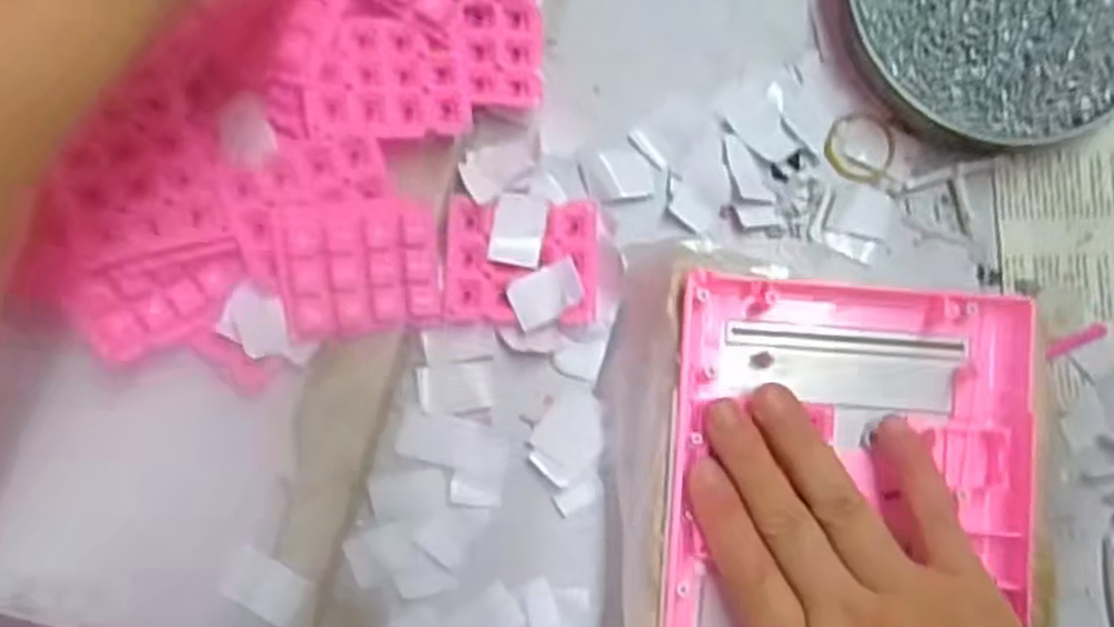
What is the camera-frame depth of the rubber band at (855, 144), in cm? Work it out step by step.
Edges: (823, 148), (896, 148)
Physical size across the line of sight ≈ 3.1 cm
Apparent size = 896 − 823 = 73 px
Focal length ≈ 870 px
Depth = focal length × physical size / apparent size = 870 × 3.1 / 73 = 36.9 cm
